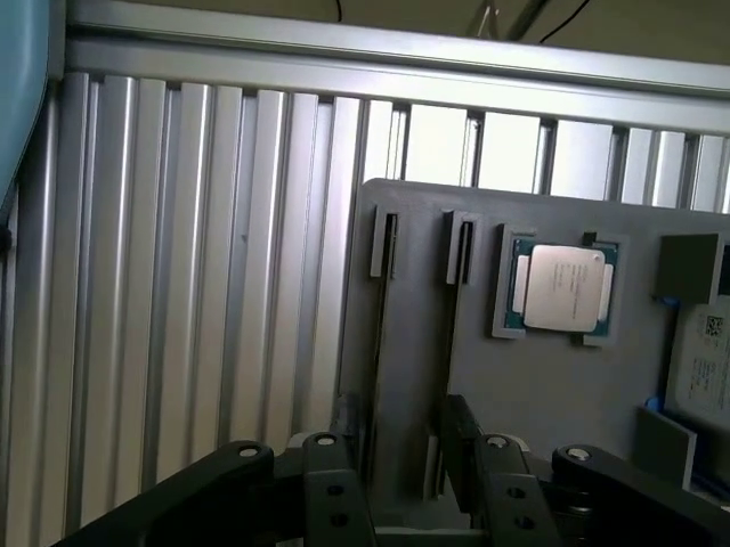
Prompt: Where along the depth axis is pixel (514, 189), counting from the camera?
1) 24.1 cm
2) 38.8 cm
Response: 1

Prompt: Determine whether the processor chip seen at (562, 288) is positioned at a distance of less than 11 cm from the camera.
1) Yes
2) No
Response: 2

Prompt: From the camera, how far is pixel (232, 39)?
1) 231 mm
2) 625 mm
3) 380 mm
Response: 1

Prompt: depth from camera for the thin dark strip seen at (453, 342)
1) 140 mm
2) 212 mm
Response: 2

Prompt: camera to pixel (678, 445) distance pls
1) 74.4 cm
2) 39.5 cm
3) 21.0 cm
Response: 3

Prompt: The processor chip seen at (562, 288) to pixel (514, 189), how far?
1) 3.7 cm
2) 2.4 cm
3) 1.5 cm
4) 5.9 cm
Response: 4

